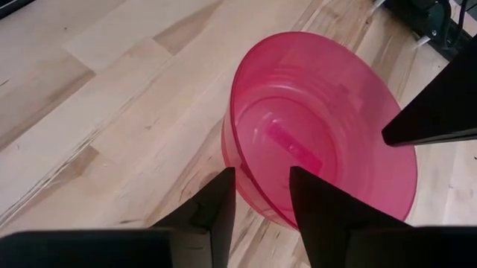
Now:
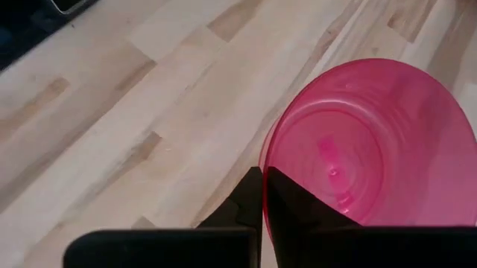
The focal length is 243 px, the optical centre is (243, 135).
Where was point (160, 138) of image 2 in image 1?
[97, 153]
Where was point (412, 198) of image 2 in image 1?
hidden
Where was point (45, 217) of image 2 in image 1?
out of view
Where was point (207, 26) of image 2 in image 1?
[153, 38]
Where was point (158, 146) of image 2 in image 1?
[94, 161]
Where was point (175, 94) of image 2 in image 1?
[116, 106]
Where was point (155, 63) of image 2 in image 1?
[94, 74]
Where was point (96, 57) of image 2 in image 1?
[25, 65]
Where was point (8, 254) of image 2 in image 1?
out of view
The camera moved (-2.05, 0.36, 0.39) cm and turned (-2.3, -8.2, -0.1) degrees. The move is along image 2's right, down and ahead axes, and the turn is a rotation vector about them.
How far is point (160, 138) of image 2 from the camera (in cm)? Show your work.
Same point in image 1: (97, 153)
Lens distortion: small
Corrected for the turn = (97, 153) rotated by (2.3, 8.2, 0.1) degrees = (141, 142)
Shift in x = 141 - 160 = -19 px
Pixels from centre = 141 - 243 = -102 px
Depth = (focal length * move right - pixels from centre * move ahead) / shift = (243 * (-2.05) - (-102) * 0.39) / (-19) = (-498.15 - (-39.78)) / (-19) = -458.37 / (-19) = 24.1 cm
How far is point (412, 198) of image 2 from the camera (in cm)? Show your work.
Same point in image 1: hidden, so can't triangulate
Estimated depth ≈ 13.8 cm
